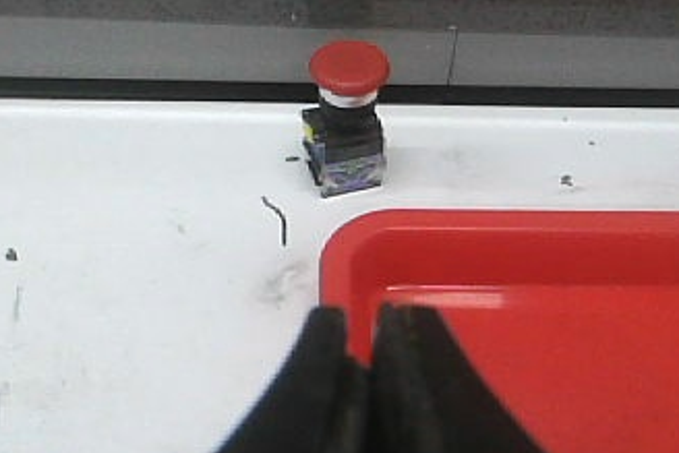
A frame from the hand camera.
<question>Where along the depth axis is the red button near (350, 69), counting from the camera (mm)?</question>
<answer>478 millimeters.</answer>
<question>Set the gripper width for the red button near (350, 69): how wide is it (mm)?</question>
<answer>38 millimeters.</answer>
